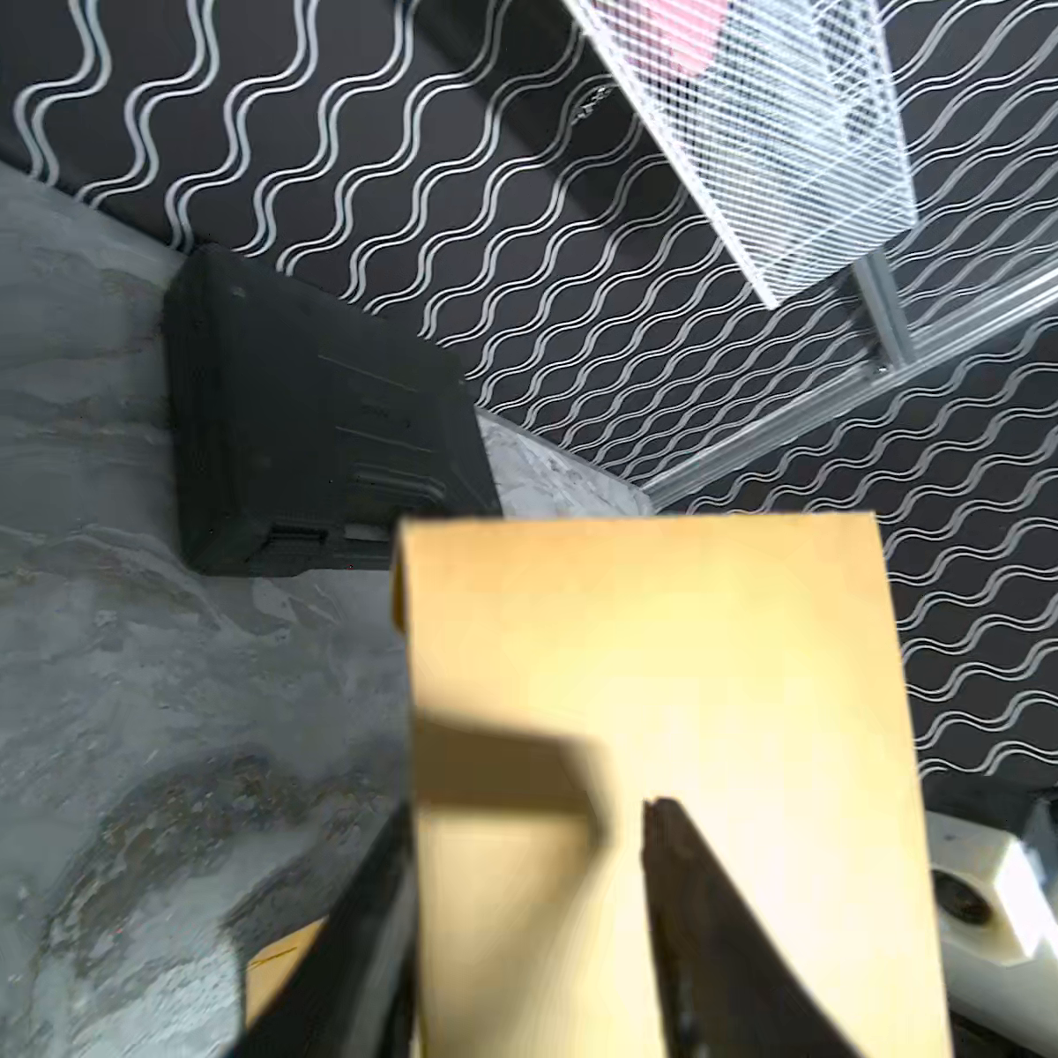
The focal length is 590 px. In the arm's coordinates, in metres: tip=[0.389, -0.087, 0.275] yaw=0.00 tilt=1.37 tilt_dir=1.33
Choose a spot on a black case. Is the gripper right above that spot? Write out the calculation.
Black case: pixel (325, 431)
Where the gripper would land: (546, 836)
Error right in the image ≈ 0.009 m (measured in the arm's xy plane; from this camera angle, the point appears left of the landing spot)
Error up in the image ≈ 0.254 m
Image right, in the arm's axes = (cos(yaw), sin(yaw)) = (cos(0.00), sin(0.00)) = (1.000, 0.000)
Image up, in the arm's axes = (-sin(yaw), cos(yaw)) = (0.000, 1.000)
Move = error right × image right + error up × image up = 0.009 × (1.000, 0.000) + 0.254 × (0.000, 1.000) = (0.009, 0.254) m
Target = tip + move = (0.389, -0.087) + (0.009, 0.254) = (0.398, 0.167) m
Length of the move = √(0.009² + 0.254²) = 0.254 m
Lined up (within 0.02 m)? 0.254 ≥ 0.02, so no
